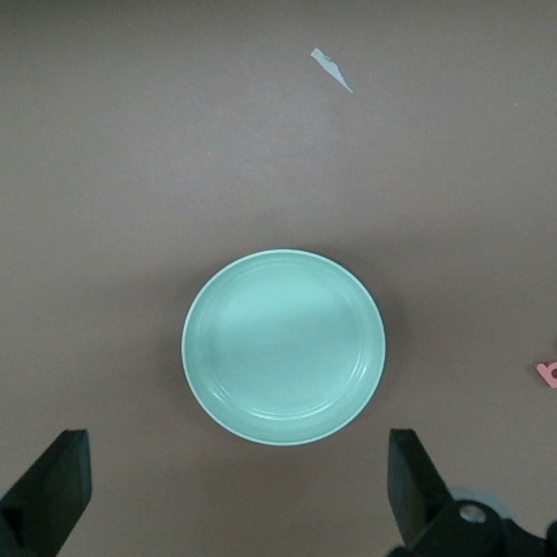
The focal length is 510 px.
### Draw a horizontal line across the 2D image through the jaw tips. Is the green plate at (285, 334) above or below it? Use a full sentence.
The green plate at (285, 334) appears above the jaw tips in the 2D image.

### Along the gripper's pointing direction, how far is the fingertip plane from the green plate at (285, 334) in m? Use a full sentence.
Only counting the approach direction, the green plate at (285, 334) is forward of the fingertip plane by 0.345 metres.

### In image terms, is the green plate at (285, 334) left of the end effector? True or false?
false

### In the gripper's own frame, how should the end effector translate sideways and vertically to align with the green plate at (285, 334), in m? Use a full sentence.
In the gripper's frame, pointing the fingers straight at the green plate at (285, 334) calls for a shift of 0.022 metres right and 0.054 metres down.

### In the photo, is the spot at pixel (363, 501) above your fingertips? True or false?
False.

